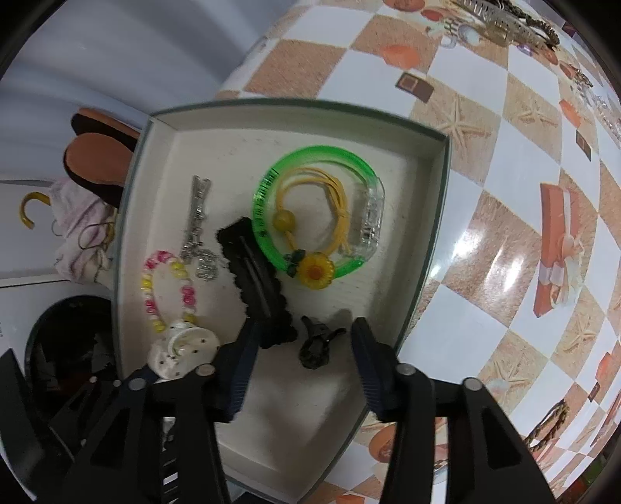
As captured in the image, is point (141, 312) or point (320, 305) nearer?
point (320, 305)

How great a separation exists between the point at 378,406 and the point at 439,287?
85 mm

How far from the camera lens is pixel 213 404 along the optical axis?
0.219ft

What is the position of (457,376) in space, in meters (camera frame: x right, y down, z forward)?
(0.101, 0.074, 0.122)

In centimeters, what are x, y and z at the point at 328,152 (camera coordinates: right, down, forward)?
(1.3, -6.2, 12.2)

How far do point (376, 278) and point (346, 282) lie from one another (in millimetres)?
18

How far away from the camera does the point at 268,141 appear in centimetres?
14.5

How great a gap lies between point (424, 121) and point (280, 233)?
0.119 m

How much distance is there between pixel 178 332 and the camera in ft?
0.455

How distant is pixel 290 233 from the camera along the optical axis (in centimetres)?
13.7

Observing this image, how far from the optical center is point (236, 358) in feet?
0.289

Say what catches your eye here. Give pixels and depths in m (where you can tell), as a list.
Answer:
- checkered tablecloth (505, 155)
- tray (295, 105): 0.109 m
- scrunchie (183, 345): 0.139 m

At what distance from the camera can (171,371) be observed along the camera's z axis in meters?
0.134

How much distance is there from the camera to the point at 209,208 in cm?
15.9

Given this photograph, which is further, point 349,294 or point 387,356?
point 349,294

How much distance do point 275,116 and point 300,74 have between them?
0.057 meters

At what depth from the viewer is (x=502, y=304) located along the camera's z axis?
0.367 feet

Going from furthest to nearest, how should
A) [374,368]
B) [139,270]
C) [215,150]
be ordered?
1. [139,270]
2. [215,150]
3. [374,368]
